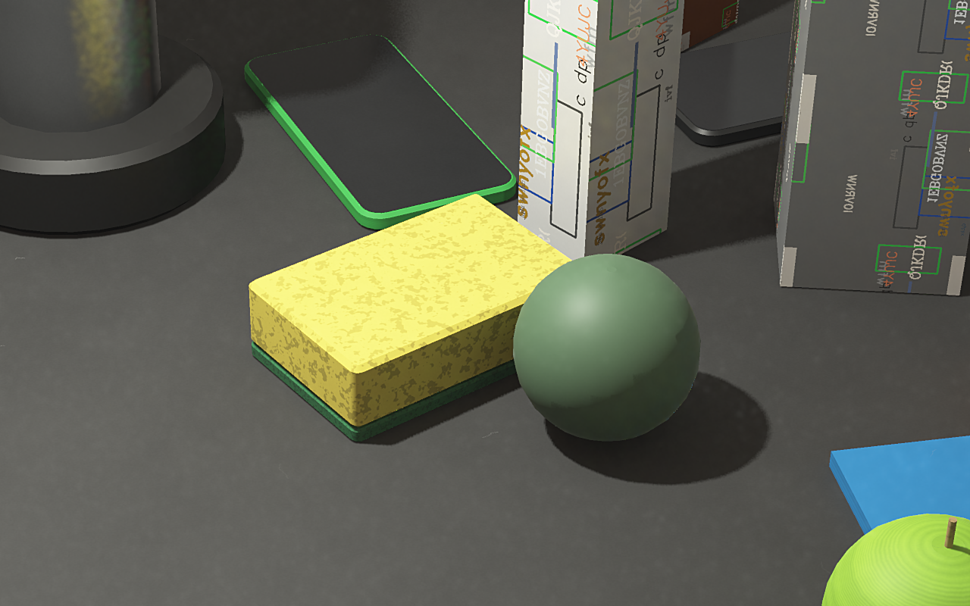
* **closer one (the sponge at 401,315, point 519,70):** the sponge at 401,315
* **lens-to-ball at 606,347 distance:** 80.2 cm
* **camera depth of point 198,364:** 87.9 cm
